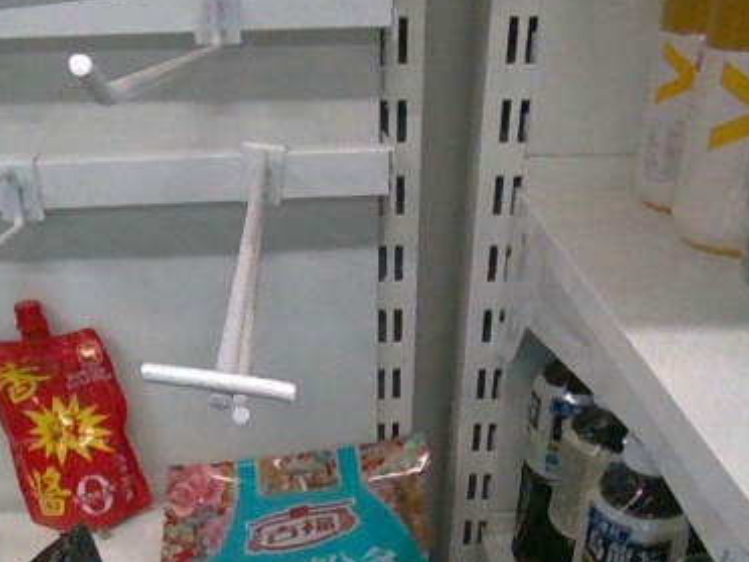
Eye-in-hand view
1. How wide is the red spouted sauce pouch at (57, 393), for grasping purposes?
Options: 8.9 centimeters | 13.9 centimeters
8.9 centimeters
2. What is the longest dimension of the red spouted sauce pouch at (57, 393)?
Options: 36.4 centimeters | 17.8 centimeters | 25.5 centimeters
17.8 centimeters
